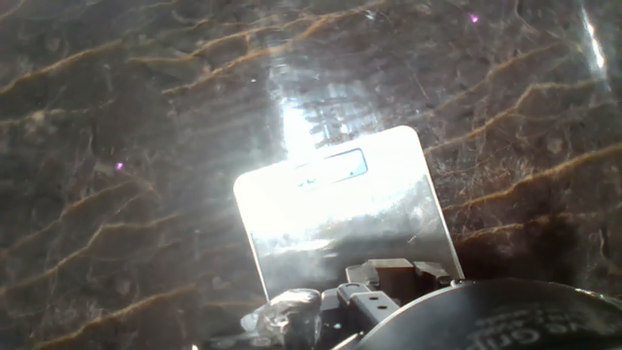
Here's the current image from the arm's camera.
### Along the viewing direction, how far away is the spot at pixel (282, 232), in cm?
about 24.3 centimetres

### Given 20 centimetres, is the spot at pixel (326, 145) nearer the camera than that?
no

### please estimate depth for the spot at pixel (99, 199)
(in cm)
about 25.5 centimetres

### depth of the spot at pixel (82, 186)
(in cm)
about 25.6 centimetres

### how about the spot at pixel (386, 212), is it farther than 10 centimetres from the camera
yes

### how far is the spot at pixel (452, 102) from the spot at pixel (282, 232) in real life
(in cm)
about 12.2 centimetres

